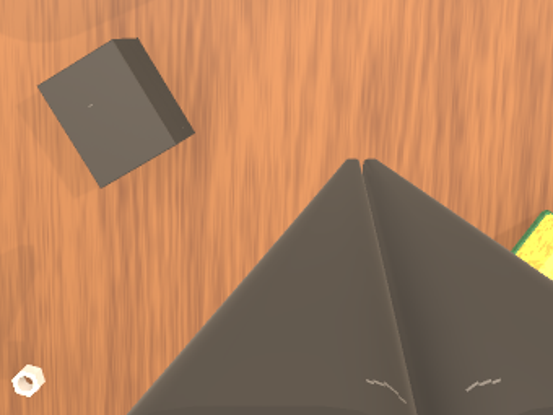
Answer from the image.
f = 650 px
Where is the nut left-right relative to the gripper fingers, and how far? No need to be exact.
6 inches to the left, approximately.
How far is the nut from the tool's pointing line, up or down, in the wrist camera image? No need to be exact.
8 inches down in the wrist view.
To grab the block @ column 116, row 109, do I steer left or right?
Going by the photo, left.
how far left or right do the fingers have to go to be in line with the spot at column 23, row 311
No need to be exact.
6 inches to the left, more or less.
